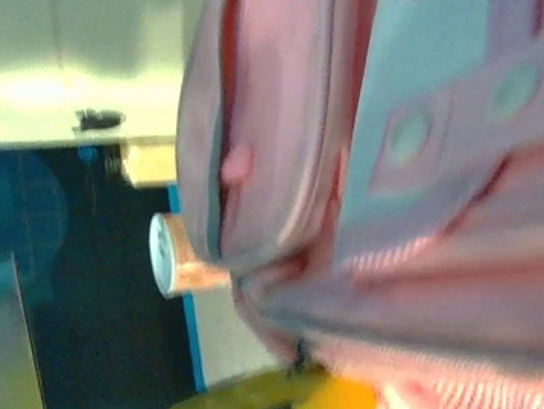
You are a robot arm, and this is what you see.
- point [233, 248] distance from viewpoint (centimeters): 23.9
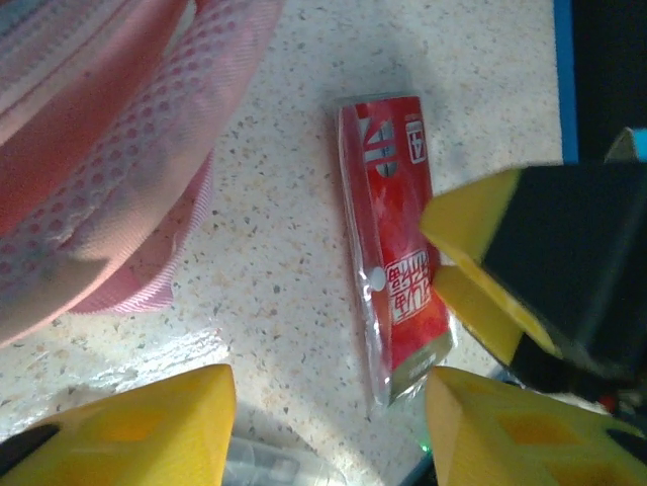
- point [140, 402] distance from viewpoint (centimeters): 7.1
